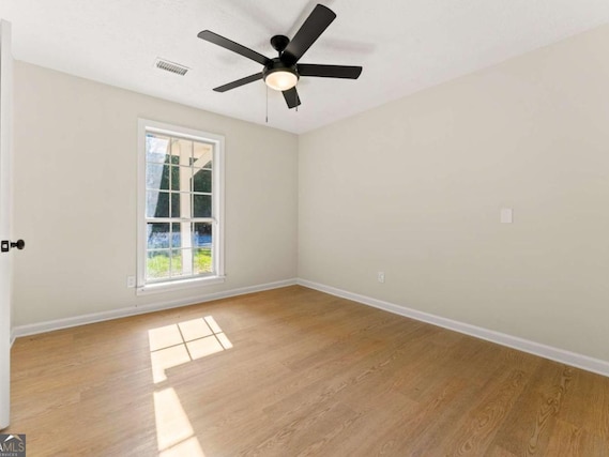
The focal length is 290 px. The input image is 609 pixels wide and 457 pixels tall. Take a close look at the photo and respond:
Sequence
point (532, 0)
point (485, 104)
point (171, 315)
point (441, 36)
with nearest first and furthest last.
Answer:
1. point (532, 0)
2. point (441, 36)
3. point (485, 104)
4. point (171, 315)

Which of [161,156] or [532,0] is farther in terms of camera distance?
[161,156]

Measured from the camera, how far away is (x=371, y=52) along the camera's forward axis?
252 centimetres

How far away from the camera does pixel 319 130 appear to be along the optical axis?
14.6ft

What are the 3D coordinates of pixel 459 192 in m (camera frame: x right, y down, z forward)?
(1.56, -0.37, 2.91)

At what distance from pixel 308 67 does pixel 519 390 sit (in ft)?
8.98

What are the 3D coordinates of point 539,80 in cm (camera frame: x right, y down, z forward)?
(195, -123, 241)

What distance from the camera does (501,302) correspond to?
2.65 metres

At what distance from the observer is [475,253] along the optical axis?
2.80 metres

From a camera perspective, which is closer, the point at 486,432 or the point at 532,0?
the point at 486,432

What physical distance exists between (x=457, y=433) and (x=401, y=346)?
3.36ft

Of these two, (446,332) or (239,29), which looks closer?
(239,29)

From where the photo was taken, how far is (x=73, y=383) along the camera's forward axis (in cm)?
192

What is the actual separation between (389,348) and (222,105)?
3336mm

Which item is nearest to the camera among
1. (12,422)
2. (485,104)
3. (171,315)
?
(12,422)

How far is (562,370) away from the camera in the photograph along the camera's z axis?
2198mm

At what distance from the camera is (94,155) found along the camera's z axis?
2991 mm

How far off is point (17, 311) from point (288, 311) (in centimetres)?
263

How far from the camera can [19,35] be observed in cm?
226

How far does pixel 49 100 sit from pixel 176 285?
2.30m

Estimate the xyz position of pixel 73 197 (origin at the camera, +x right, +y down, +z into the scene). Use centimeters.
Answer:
(-237, -32, 288)

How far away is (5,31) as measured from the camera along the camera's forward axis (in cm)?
150

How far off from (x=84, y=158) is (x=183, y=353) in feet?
7.39
